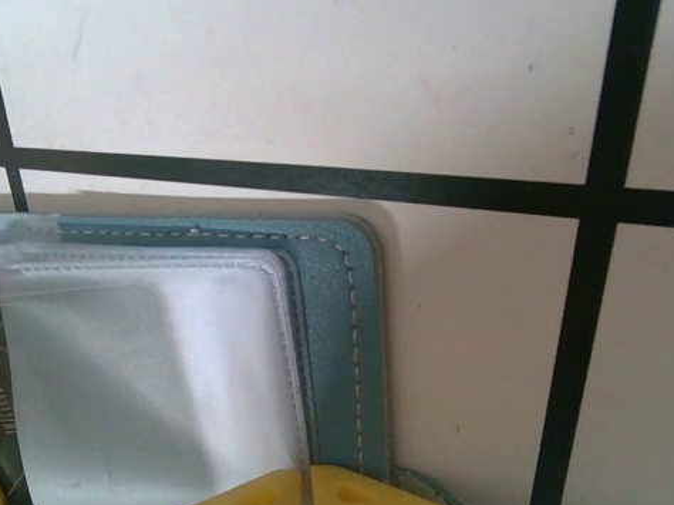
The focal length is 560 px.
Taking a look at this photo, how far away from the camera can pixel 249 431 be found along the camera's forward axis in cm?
8.9

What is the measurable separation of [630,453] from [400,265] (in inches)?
1.50

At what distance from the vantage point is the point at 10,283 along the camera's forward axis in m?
0.10

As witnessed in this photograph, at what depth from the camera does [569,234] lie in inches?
2.67

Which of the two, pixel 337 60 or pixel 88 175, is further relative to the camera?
pixel 88 175

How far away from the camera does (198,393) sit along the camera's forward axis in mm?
90

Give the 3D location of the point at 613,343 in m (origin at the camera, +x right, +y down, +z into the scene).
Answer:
(0.033, 0.011, 0.070)

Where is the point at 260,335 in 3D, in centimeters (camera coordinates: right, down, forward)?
(-1.1, 1.2, 8.3)

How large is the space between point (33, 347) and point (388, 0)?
8.2 cm

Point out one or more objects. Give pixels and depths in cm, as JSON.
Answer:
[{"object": "card holder", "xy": [332, 300], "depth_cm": 8.0}]

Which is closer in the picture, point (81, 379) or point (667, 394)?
point (667, 394)

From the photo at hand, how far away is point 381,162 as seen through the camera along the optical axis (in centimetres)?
7.4

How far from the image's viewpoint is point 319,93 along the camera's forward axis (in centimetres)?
7.4

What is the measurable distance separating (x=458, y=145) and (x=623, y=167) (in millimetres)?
18

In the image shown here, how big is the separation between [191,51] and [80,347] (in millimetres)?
53

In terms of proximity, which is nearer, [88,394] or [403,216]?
[403,216]

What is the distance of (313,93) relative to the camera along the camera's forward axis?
0.07 m

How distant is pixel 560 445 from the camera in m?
0.08
